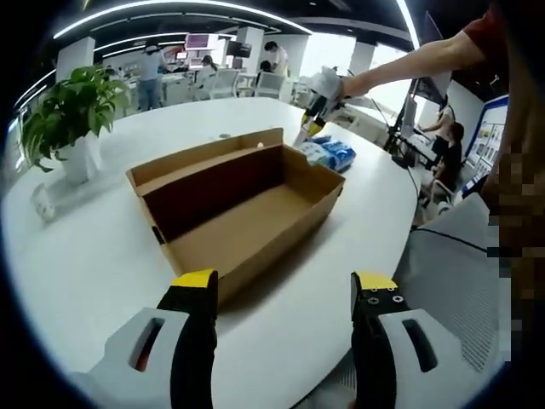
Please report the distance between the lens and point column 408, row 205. I'd estimate 46.4 centimetres.
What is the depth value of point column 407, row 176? 64.6 centimetres or so.
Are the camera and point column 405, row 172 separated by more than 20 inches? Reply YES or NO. YES
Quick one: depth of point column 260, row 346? Roughly 16.2 centimetres from the viewpoint.
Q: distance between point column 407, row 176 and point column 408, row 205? ~26.7 centimetres
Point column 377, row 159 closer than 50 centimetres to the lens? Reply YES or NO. NO
